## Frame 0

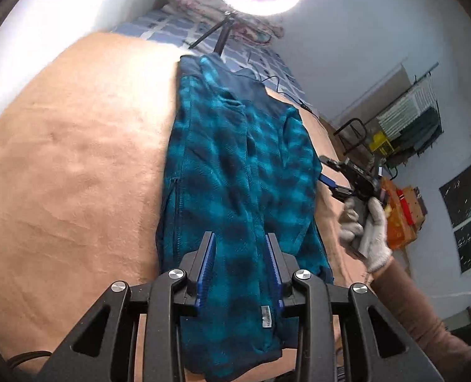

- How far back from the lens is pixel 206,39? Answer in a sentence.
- The camera is separated from pixel 206,39 by 661 mm.
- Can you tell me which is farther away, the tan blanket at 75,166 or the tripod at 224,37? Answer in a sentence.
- Measured from the camera, the farther of the tan blanket at 75,166 and the tripod at 224,37 is the tripod.
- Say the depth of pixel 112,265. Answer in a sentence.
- The camera is separated from pixel 112,265 by 172 mm.
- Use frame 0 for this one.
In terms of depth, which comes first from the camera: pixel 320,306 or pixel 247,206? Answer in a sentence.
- From the camera's viewpoint, the closer of pixel 320,306 and pixel 247,206 is pixel 320,306.
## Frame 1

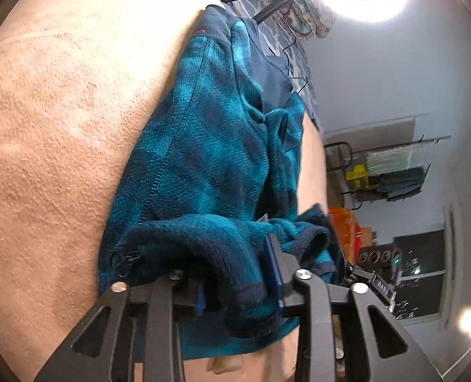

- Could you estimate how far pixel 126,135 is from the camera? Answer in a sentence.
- Seen from the camera, pixel 126,135 lies at a depth of 125 mm.
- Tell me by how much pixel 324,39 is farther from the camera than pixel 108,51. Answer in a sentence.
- From the viewpoint, pixel 324,39 is farther than pixel 108,51 by approximately 1068 mm.
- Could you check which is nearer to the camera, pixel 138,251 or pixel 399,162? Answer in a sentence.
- Comparing pixel 138,251 and pixel 399,162, the smaller distance from the camera belongs to pixel 138,251.
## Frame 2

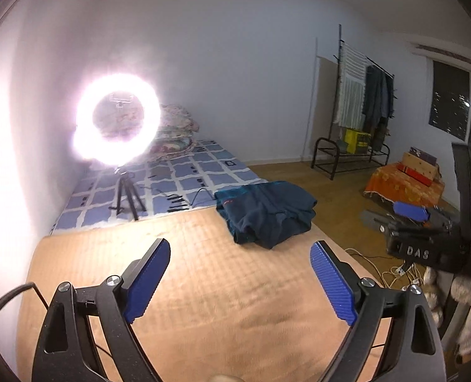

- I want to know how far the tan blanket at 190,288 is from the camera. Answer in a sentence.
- In this image, the depth of the tan blanket at 190,288 is roughly 408 mm.
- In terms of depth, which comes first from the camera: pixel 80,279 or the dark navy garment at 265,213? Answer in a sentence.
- Comparing pixel 80,279 and the dark navy garment at 265,213, the smaller distance from the camera belongs to pixel 80,279.
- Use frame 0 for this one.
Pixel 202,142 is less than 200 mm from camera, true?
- No.
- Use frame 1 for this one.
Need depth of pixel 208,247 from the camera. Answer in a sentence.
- The depth of pixel 208,247 is 80 mm.
